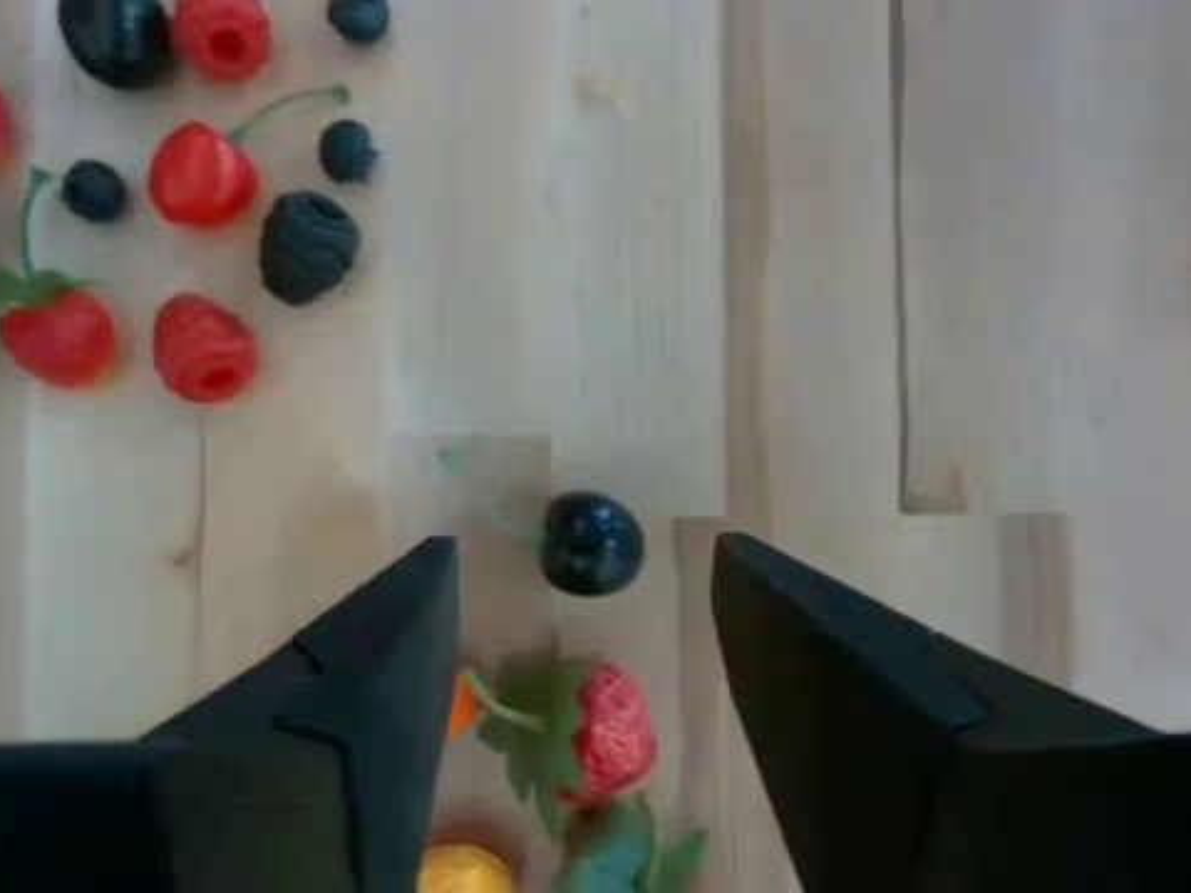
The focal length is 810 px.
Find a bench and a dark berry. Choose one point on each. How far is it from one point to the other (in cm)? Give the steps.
Bench: pixel (1028, 276), depth ≈ 20.5 cm
Dark berry: pixel (594, 544), depth ≈ 18.4 cm
Gap across the image ≈ 13.0 cm
Depth gap = 20.5 - 18.4 = 2.1 cm
Straight-line distance = √(gap across the image² + depth gap²) = √(13.0² + 2.1²) = 13.2 cm
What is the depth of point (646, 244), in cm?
20.5
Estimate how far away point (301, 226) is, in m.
0.186
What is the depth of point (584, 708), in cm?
18.5
